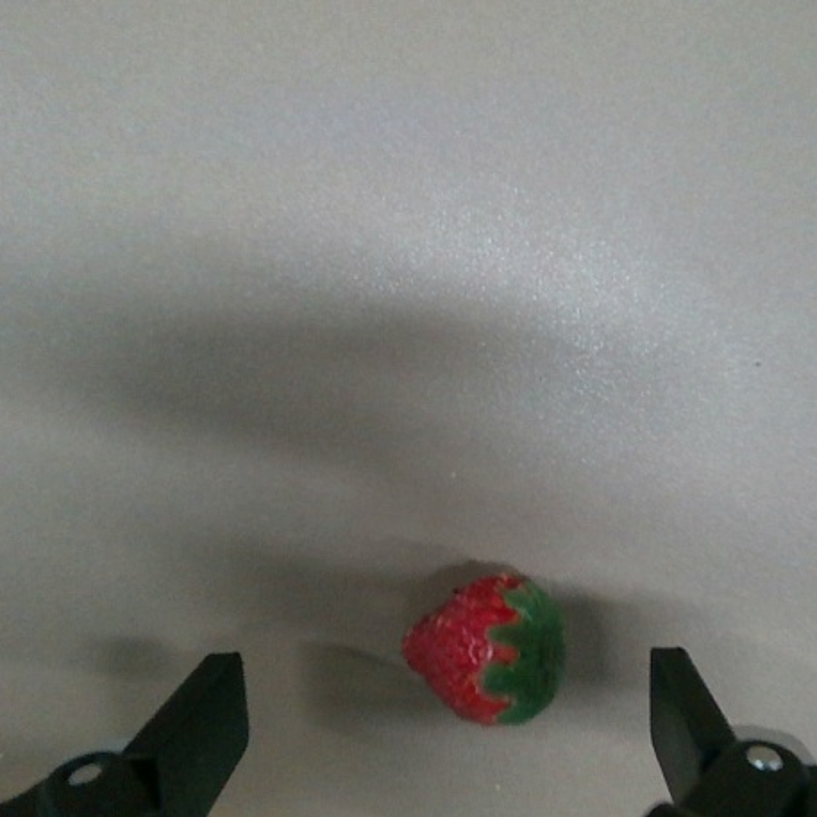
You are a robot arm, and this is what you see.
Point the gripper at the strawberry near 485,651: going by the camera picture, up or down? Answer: up
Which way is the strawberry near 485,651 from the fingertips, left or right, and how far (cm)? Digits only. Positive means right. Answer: 0.8
